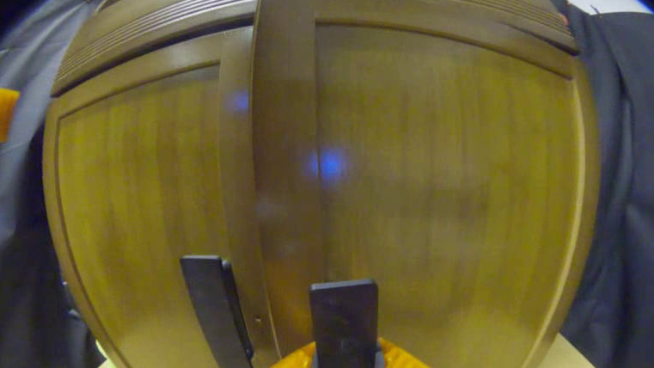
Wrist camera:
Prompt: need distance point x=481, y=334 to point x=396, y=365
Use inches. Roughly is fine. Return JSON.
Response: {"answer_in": 5}

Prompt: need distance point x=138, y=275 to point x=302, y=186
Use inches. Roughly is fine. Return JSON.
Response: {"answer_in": 6}

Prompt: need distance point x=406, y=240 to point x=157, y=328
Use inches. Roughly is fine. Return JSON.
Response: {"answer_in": 9}

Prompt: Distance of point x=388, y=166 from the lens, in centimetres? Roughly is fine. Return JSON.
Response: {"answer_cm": 15}

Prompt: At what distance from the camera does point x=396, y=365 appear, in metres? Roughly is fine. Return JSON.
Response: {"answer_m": 0.09}

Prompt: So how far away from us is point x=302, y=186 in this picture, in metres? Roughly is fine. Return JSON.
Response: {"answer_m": 0.14}

